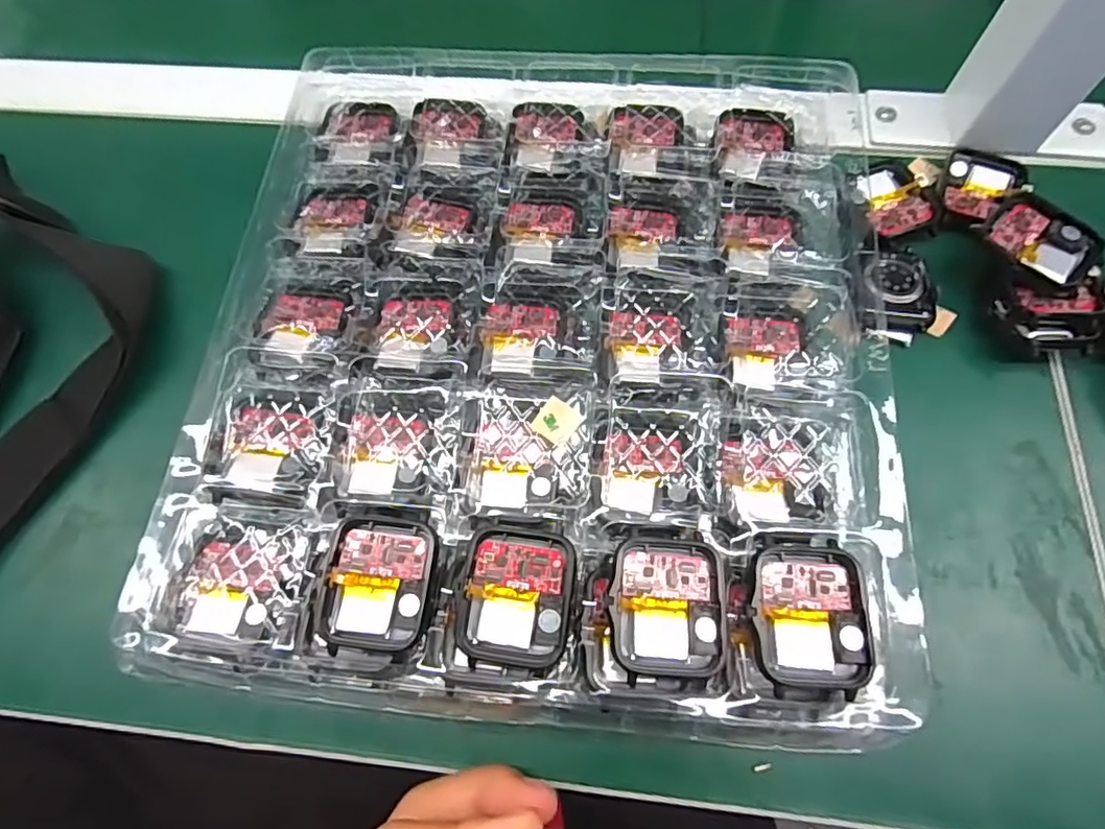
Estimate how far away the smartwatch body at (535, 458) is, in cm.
22.5
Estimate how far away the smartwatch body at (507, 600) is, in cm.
19.8
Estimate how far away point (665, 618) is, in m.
0.192
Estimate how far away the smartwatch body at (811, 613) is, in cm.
19.1
